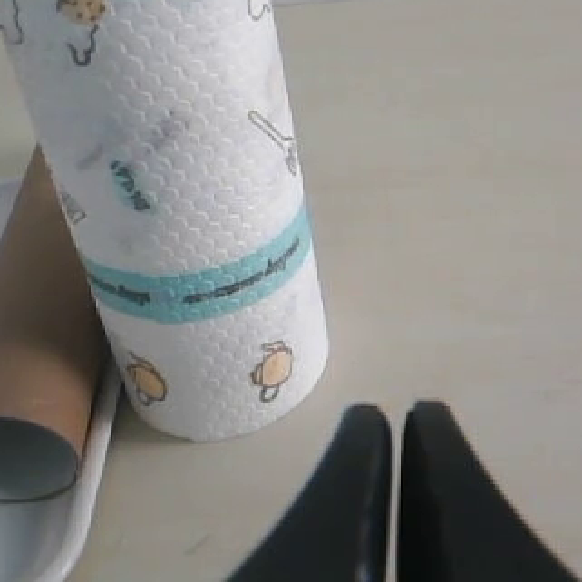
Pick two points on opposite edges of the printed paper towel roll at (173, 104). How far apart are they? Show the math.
True size: about 7.7 cm
Edges: (43, 148), (282, 68)
Size in pixels = sqrt((282 - 43)^2 + (148 - 68)^2) = 252 px
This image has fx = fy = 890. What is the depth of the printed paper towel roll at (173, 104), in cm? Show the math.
Distance from the camera = focal length * true size / size in pixels = 890 * 7.7 / 252 = 27.2 cm
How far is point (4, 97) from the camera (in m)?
0.597
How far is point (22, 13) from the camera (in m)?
0.244
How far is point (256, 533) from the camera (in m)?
0.305
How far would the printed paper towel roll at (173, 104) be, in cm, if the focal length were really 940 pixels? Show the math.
Distance from the camera = focal length * true size / size in pixels = 940 * 7.7 / 252 = 28.7 cm
